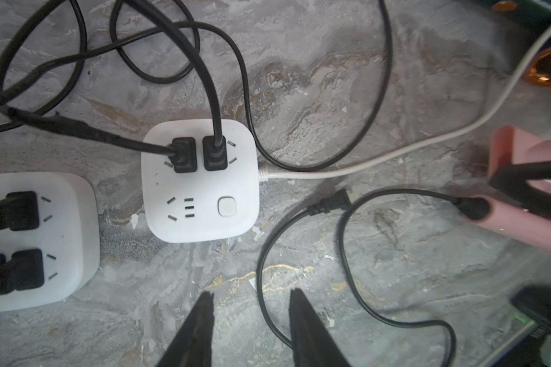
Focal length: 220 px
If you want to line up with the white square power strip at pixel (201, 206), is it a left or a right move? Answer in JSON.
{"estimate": "left"}
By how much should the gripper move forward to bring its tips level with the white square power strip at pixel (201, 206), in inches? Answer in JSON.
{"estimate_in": 3.6}
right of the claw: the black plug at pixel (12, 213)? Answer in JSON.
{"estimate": false}
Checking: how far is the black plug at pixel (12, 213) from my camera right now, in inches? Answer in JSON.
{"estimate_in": 5.9}
